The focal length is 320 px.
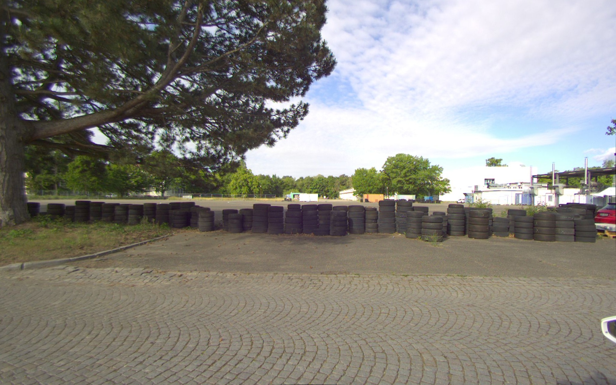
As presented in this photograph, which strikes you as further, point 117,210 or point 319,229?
point 117,210

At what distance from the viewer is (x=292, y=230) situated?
12.5 meters

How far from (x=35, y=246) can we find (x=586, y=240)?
1640 cm

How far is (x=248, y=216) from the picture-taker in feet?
43.9

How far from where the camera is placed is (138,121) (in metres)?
14.8

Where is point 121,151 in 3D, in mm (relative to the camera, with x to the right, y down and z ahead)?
(-6515, -1421, 10880)

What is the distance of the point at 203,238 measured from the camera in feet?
32.2

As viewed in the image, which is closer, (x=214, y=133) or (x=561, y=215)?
(x=214, y=133)

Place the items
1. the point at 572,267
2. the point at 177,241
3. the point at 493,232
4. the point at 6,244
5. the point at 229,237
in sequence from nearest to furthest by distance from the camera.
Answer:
the point at 572,267 → the point at 6,244 → the point at 177,241 → the point at 229,237 → the point at 493,232

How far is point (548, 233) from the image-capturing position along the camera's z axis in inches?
467

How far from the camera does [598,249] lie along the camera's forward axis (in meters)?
9.34

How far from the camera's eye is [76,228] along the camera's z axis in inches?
353

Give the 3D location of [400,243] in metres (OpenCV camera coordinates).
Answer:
(2.64, 1.36, 9.21)

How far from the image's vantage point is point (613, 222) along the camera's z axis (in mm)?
13327

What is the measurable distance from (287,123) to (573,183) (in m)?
79.6

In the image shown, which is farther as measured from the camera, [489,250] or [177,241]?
[177,241]

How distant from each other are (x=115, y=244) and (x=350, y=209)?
811cm

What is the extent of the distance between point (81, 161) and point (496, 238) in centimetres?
1814

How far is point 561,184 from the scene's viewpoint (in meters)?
65.6

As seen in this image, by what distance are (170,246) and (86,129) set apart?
8.93 metres

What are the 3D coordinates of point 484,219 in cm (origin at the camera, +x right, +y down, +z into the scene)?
(646, 90, 1174)

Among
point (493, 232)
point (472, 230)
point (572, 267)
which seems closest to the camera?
point (572, 267)

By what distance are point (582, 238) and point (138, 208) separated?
18553 millimetres
